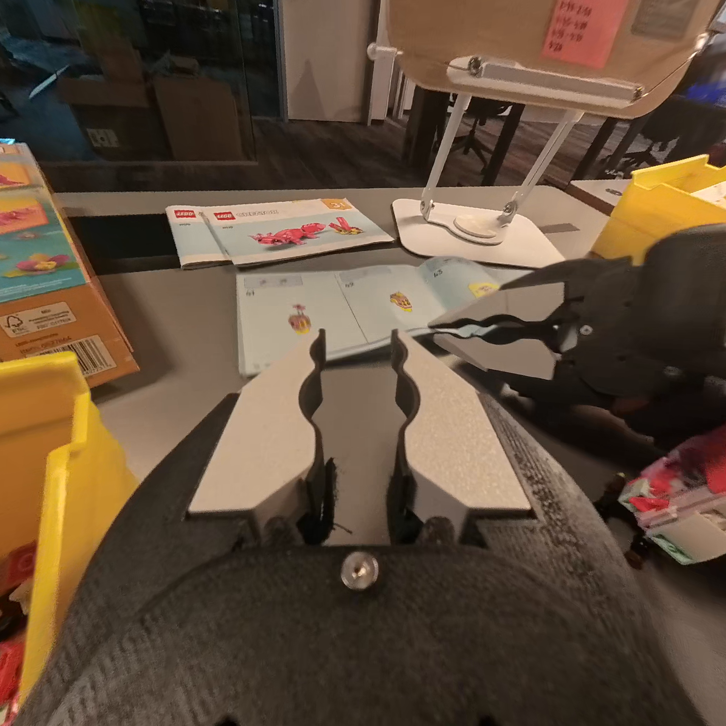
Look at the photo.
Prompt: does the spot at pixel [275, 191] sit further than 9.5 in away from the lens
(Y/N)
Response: Y

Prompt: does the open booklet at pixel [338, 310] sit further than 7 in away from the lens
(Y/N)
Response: Y

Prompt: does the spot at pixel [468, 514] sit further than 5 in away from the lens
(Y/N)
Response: N

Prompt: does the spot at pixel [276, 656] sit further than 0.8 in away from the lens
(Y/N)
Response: Y

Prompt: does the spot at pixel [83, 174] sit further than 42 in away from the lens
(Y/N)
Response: Y

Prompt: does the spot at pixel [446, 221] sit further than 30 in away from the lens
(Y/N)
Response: N

